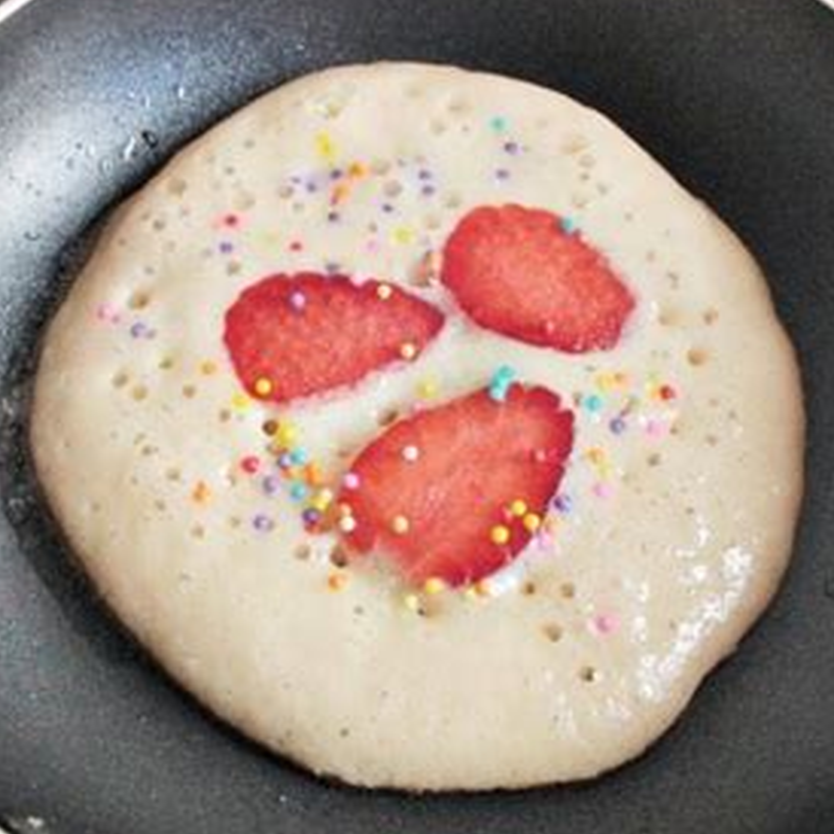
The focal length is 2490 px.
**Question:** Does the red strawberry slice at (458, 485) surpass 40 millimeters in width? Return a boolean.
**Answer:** False

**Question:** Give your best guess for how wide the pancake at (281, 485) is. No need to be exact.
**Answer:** 124 millimeters

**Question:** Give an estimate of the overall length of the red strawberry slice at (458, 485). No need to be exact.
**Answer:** 41 millimeters

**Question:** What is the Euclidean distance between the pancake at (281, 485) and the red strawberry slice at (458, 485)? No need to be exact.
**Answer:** 29 millimeters

